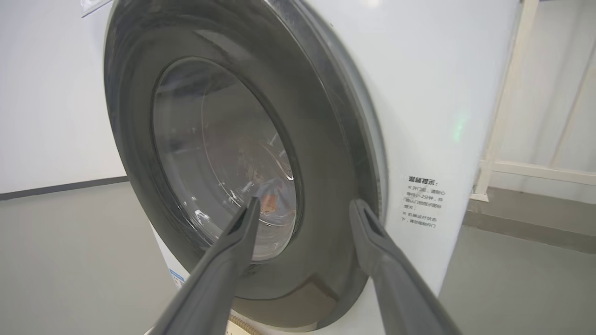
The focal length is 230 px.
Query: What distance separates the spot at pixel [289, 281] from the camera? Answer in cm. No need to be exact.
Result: The depth is 26 cm.
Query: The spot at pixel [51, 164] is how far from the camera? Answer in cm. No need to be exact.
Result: Close to 124 cm.
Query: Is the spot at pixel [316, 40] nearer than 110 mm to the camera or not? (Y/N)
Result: N
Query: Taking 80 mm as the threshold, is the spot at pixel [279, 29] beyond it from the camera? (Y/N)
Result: Y
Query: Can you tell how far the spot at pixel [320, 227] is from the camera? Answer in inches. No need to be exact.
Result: 8 in from the camera.
